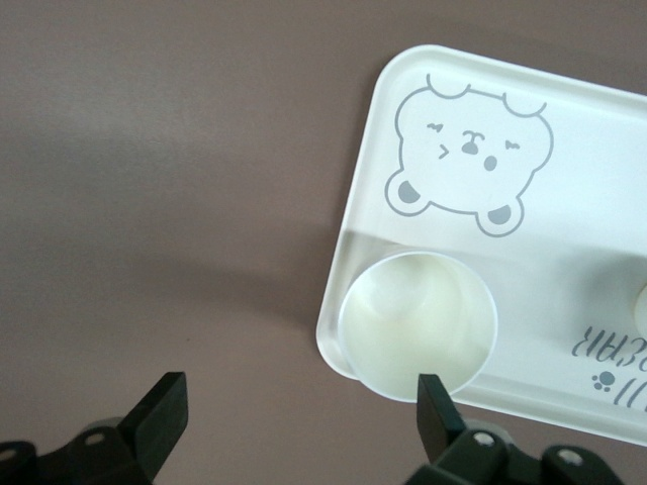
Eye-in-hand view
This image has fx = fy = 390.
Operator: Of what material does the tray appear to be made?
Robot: The tray appears to be made of smooth plastic.
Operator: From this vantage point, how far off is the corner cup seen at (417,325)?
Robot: 26.7 cm
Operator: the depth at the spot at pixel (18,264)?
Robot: 27.8 cm
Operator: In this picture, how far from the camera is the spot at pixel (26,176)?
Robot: 26.8 cm
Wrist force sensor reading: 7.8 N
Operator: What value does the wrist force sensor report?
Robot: The wrist force sensor reports 7.8 N.
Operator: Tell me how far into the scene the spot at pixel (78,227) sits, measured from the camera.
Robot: 27.2 cm
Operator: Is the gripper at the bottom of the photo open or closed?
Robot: The gripper is open.
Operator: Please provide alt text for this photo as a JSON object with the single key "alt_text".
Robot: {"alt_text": "A white cup on the corner of a white tray printed with a cartoon bear, with two black gripper fingers in view over a brown surface."}
